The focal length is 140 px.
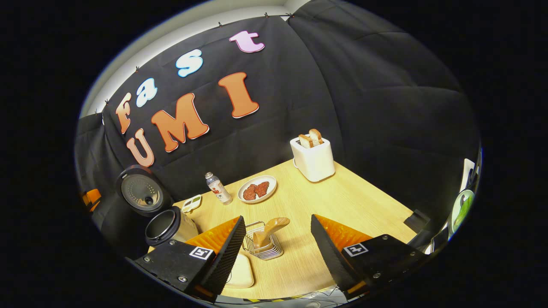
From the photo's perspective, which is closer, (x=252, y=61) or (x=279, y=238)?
(x=279, y=238)

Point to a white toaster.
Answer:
(313,159)

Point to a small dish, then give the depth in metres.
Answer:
[191,203], 0.685 metres

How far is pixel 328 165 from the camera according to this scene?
0.471 meters

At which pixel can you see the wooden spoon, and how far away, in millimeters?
[269, 229], 200 millimeters

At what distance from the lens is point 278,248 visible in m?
0.252

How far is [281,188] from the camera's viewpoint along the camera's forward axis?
56.0cm

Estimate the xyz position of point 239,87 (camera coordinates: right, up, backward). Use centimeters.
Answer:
(-20.1, 43.5, -65.8)

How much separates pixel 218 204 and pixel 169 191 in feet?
1.607

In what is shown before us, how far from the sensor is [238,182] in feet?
2.521

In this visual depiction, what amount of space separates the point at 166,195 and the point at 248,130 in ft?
1.847

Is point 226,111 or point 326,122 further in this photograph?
point 326,122

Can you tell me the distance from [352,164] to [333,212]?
2.015ft

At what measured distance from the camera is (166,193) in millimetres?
393

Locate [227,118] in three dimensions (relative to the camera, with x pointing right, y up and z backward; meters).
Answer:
(-0.264, 0.239, -0.704)

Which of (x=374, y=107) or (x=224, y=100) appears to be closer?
(x=374, y=107)

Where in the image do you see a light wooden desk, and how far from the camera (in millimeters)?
(343, 201), 360 millimeters

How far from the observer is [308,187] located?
496 mm

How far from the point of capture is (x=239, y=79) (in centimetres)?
64.2

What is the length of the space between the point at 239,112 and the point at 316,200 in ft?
2.047

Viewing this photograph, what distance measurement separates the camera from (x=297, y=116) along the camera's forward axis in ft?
2.499

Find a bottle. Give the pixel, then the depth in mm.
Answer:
(217,188), 555 mm

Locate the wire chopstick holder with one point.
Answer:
(262, 246)
